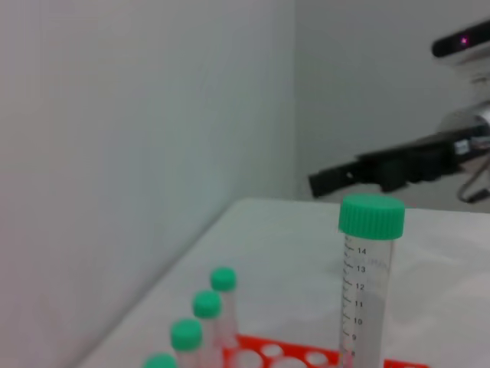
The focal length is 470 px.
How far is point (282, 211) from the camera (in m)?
0.757
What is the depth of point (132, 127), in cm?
49.8
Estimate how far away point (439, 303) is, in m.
0.518
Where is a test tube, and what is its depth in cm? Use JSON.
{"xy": [186, 331], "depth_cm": 29.2}
